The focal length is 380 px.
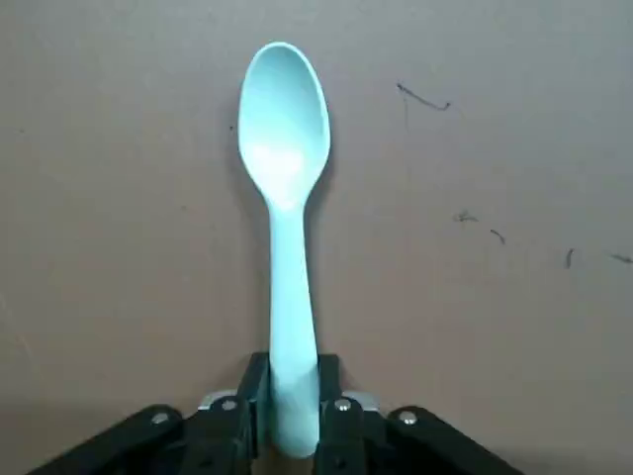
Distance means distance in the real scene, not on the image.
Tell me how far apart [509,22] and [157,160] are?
141mm

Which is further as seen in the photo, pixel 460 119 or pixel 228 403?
pixel 460 119

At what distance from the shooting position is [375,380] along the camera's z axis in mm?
156

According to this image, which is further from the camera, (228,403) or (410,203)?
(410,203)

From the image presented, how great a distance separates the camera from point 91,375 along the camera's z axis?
165 millimetres

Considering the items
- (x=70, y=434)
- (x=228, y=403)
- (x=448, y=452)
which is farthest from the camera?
(x=70, y=434)

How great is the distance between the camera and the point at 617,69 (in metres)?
0.136

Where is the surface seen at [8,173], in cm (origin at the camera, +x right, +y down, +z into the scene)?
(-12.7, -2.7, 15.6)

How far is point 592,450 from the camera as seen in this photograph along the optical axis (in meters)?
0.154

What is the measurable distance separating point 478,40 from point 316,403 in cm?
14.4

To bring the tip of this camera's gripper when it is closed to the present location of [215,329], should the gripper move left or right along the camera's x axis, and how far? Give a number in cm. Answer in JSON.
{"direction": "left", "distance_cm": 3.4}

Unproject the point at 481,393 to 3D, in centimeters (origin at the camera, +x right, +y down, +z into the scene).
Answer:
(6.6, 6.2, 15.4)

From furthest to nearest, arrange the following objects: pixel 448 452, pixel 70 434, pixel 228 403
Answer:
pixel 70 434, pixel 228 403, pixel 448 452

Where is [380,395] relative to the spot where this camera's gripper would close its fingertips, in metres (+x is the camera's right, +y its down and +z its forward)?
(0.034, 0.009, 0.001)

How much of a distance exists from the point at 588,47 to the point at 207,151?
0.473 ft

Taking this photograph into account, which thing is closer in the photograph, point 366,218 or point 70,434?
point 366,218

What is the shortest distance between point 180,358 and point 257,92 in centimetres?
11.2

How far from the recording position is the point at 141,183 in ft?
0.501

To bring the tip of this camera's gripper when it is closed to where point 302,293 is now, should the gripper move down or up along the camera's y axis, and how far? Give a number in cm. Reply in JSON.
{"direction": "up", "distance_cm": 3.5}

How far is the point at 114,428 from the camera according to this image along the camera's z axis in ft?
0.323

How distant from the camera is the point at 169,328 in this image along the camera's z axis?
15.9 cm

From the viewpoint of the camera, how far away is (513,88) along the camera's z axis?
0.139 metres

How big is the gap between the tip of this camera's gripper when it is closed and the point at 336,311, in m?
0.031

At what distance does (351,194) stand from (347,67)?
0.047 metres

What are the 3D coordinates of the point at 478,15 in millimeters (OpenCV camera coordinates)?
(58, -80, 136)

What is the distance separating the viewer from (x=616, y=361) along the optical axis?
14.9cm
